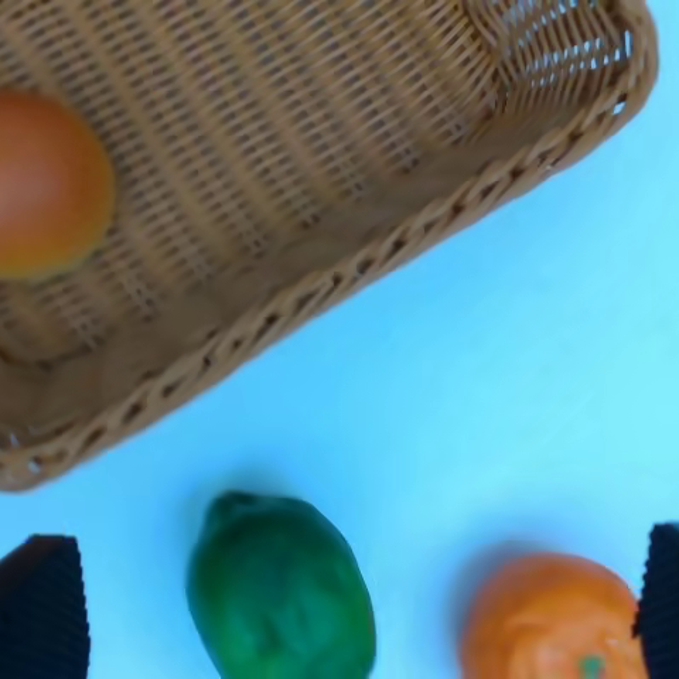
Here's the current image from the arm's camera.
[INFO] Hand cam up/down from the gripper axis for the orange: Down
[INFO] gripper line-up move for the green fruit: 22 millimetres to the left, 107 millimetres down
[INFO] left/right shift for the orange: 69 millimetres to the right
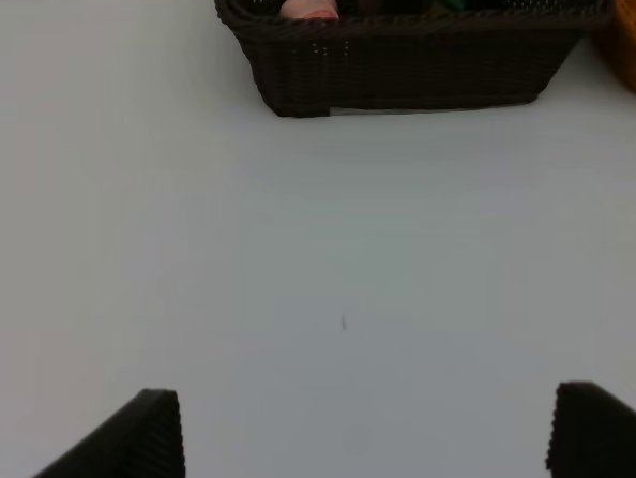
[INFO] gripper line-up move for the dark basket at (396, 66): 37 millimetres to the right, 6 millimetres up
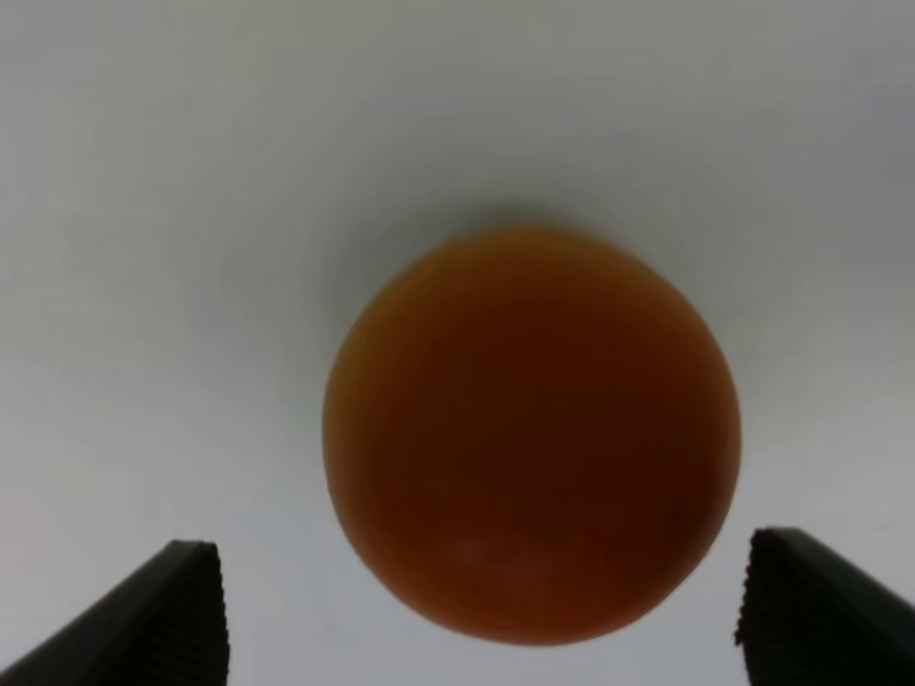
[INFO] gripper line-up move for the fruit: 5 millimetres to the right, 21 millimetres up
